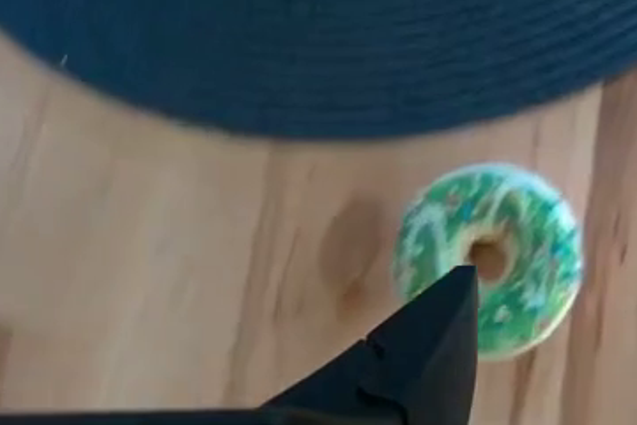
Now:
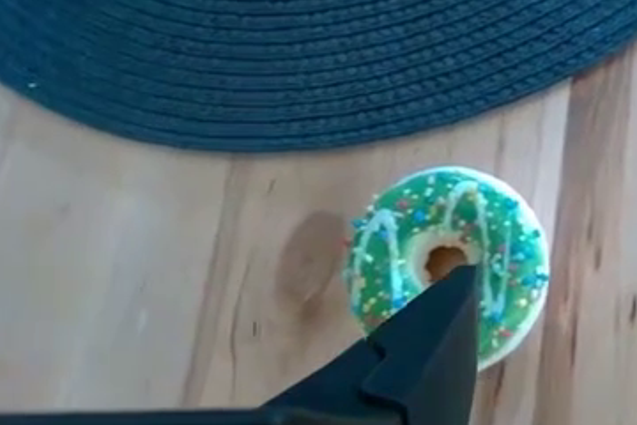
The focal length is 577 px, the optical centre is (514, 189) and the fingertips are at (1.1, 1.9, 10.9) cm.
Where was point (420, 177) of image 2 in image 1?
[466, 174]
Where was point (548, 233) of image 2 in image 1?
[580, 229]
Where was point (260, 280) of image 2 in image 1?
[304, 262]
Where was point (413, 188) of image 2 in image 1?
[460, 185]
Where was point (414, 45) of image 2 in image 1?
[452, 39]
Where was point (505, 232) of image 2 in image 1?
[547, 230]
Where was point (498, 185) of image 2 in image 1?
[539, 184]
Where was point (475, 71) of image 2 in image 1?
[512, 69]
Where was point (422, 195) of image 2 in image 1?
[469, 192]
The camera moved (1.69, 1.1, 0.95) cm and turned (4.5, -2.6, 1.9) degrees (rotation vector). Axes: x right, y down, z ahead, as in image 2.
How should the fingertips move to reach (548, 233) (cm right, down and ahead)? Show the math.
Match in image 1: (580, 229)
Lens distortion: small
Without the rotation = (580, 229) rotated by (-4.5, 2.6, -1.9) degrees = (609, 273)
Parallax in x = 609 - 548 = 61 px
Pixels from centre = 609 - 514 = 95 px
Depth = (focal length * move right - pixels from centre * move ahead) / parallax = (577 * 1.69 - 95 * 0.95) / 61 = (975.13 - 90.25) / 61 = 884.88 / 61 = 14.5 cm
Right of the camera = (x - centre x) * depth / focal length = (548 - 514) * 14.5 / 577 = 0.9 cm
Down from the camera = (y - centre y) * depth / focal length = (233 - 189) * 14.5 / 577 = 1.1 cm
Offset = (right, down, depth) - fingertips = (0.9, 1.1, 14.5) - (1.1, 1.9, 10.9) = (-0.2, -0.8, 3.6) cm
Is that point where the fingertips would close? no
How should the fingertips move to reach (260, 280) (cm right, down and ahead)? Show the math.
Match in image 1: (304, 262)
Lens distortion: small
Without the rotation = (304, 262) rotated by (-4.5, 2.6, -1.9) degrees = (334, 314)
Parallax in x = 334 - 260 = 74 px
Pixels from centre = 334 - 514 = -180 px
Depth = (focal length * move right - pixels from centre * move ahead) / parallax = (577 * 1.69 - (-180) * 0.95) / 74 = (975.13 - (-171)) / 74 = 1146.13 / 74 = 15.5 cm
Right of the camera = (x - centre x) * depth / focal length = (260 - 514) * 15.5 / 577 = -6.8 cm
Down from the camera = (y - centre y) * depth / focal length = (280 - 189) * 15.5 / 577 = 2.4 cm
Offset = (right, down, depth) - fingertips = (-6.8, 2.4, 15.5) - (1.1, 1.9, 10.9) = (-7.9, 0.5, 4.6) cm
Is that point where the fingertips would close? no
